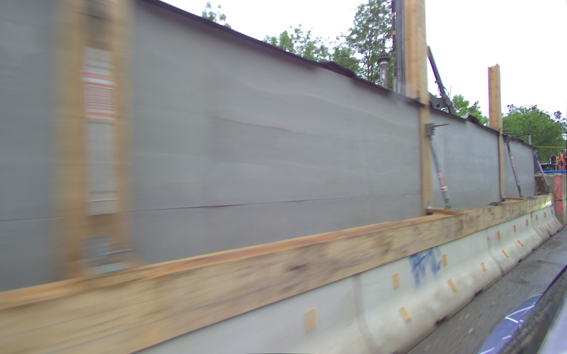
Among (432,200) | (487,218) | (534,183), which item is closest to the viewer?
(432,200)

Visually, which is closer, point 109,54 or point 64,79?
point 64,79

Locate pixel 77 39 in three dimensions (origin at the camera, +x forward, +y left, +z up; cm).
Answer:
(157, 108, 70)

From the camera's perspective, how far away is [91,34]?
157 cm

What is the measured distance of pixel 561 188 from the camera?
9172mm

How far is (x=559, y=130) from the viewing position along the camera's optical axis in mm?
50377

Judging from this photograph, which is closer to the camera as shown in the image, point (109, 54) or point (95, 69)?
point (95, 69)

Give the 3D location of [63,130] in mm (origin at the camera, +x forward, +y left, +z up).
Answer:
(1536, 1131, 217)

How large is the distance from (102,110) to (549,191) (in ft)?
40.3

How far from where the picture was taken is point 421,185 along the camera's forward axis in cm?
415

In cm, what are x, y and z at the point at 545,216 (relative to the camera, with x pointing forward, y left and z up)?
(774, -702, -108)

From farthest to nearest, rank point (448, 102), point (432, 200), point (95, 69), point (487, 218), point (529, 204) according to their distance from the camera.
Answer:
point (448, 102), point (529, 204), point (487, 218), point (432, 200), point (95, 69)

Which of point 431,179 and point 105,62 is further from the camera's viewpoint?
point 431,179

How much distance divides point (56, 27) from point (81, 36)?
0.37 ft

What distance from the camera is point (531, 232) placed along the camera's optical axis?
6454 mm

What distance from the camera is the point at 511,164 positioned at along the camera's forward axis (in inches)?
292

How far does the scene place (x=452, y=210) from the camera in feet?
15.8

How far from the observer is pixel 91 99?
1627 mm

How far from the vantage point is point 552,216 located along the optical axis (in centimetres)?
832

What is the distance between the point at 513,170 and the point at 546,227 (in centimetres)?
153

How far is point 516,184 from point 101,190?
9.33 metres

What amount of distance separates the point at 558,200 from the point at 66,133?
1253 cm

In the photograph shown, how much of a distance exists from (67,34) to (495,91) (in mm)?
8449
